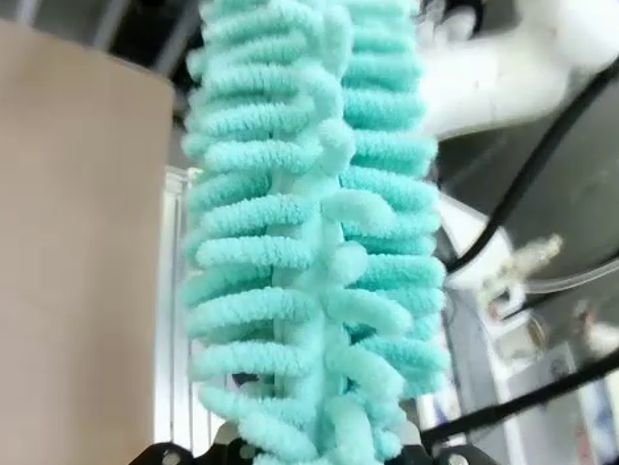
[request] Would you say the surface at (181,383) is behind the surface at (470,148), depth-wise, from the camera's view? (Y/N)
[reply] N.
[request] Ranking the surface at (585,215) and the surface at (399,246) by distance from the camera, which comes out farther?
[reply] surface at (585,215)
[request] How much is the distance from the surface at (470,148) to the surface at (399,246), in centimetres? No need to be exact.
[reply] 290
[request] How much distance lies between the surface at (330,36) and the surface at (181,383), point to point, in centimetres? No need to be exact.
[reply] 65
[request] What's the depth to the surface at (330,36), in centimetres? No need to be exact.
[reply] 10
[request] How far away from the viewer does the surface at (349,345) sit, in centimetres? No need to be exact.
[reply] 10
[request] How far away does the surface at (325,313) sit from the point where this was shot, in centimetres? No need to be exact.
[reply] 10
